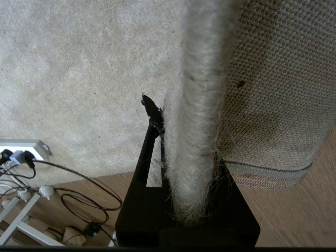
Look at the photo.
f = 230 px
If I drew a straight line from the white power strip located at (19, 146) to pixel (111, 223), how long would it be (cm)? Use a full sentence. The Euclidean distance from the white power strip located at (19, 146) to pixel (111, 223) measures 51.8 cm.
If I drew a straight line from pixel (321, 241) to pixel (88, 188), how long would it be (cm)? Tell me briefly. The Euclidean distance from pixel (321, 241) to pixel (88, 188) measures 69.9 cm.
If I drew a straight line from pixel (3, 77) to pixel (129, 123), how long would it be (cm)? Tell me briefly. The Euclidean distance from pixel (3, 77) to pixel (129, 123) measures 33.0 cm.
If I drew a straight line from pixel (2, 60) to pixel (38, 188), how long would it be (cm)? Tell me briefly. The Euclidean distance from pixel (2, 60) to pixel (38, 188) measures 67.7 cm.
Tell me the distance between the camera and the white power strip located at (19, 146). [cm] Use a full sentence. The photo places the white power strip located at (19, 146) at a depth of 67.5 cm.
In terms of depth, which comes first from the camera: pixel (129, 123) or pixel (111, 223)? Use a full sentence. Measured from the camera, the closer of pixel (129, 123) and pixel (111, 223) is pixel (129, 123).
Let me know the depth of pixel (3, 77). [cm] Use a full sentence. As far as I can tell, pixel (3, 77) is 52.5 cm from the camera.
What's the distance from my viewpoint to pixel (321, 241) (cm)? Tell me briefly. The distance from the camera to pixel (321, 241) is 57.3 cm.
